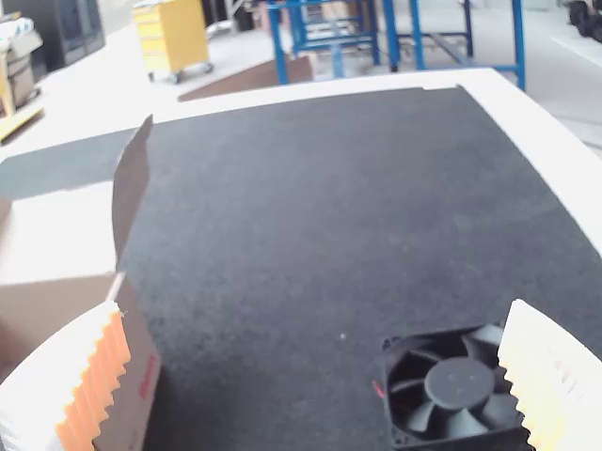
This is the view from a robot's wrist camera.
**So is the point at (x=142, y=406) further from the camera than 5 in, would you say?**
yes

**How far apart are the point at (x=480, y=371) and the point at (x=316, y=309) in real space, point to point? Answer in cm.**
16.3 cm

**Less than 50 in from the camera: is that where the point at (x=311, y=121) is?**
yes

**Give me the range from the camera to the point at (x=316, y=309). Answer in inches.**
16.5 in

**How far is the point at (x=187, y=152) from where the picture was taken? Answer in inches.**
30.9 in

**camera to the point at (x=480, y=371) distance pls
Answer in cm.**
29.1 cm

